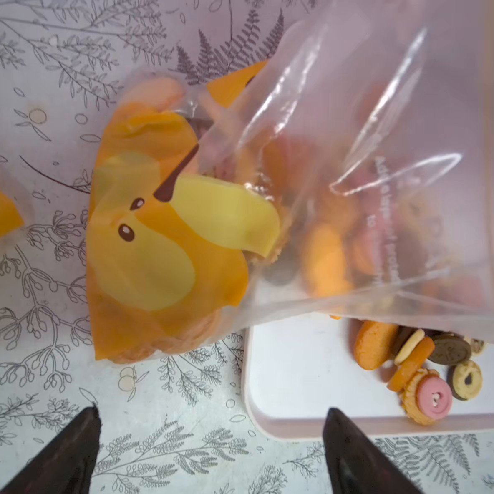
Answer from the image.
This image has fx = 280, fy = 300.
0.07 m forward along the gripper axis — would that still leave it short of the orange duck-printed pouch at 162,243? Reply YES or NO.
NO
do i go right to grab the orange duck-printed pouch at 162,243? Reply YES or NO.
NO
